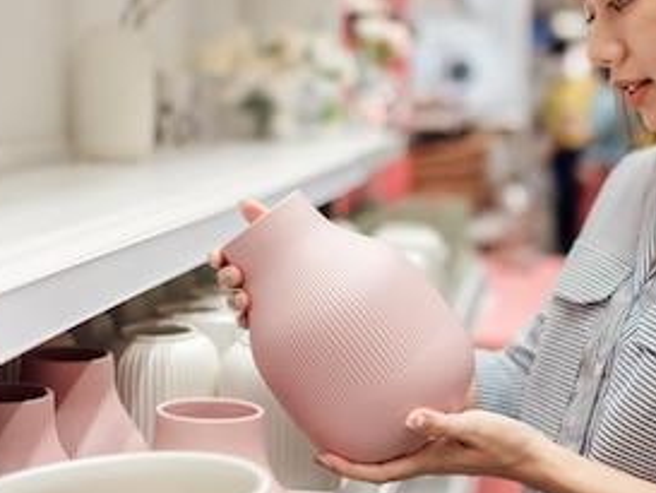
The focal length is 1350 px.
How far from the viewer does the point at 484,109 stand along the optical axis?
12.1 meters

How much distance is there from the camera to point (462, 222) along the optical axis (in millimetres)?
3860

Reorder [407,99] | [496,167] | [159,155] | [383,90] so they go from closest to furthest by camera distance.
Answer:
[159,155] < [383,90] < [407,99] < [496,167]

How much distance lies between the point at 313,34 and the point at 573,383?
2.33 metres

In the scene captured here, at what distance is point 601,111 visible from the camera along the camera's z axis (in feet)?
33.3

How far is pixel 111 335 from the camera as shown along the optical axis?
5.39 feet

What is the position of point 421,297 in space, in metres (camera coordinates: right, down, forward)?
(0.09, 0.05, 1.36)

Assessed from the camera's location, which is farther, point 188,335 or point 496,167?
point 496,167

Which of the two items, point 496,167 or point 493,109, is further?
point 493,109

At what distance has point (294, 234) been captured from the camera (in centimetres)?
133

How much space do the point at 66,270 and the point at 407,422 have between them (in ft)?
1.30

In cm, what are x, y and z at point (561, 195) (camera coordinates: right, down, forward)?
(185, -40, 1068)

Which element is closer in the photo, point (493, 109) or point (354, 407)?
point (354, 407)

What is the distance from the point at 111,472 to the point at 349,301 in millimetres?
333

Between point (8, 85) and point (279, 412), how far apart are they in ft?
3.50

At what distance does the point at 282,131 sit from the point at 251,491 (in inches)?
92.8

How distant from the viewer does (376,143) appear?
321 centimetres

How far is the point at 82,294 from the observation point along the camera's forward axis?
114 cm

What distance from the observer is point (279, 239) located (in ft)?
4.36

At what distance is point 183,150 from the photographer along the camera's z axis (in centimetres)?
294

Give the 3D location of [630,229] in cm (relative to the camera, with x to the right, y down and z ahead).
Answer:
(37, -2, 165)

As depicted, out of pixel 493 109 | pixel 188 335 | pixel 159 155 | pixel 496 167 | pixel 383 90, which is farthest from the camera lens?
pixel 493 109

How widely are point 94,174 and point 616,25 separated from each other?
3.35 ft
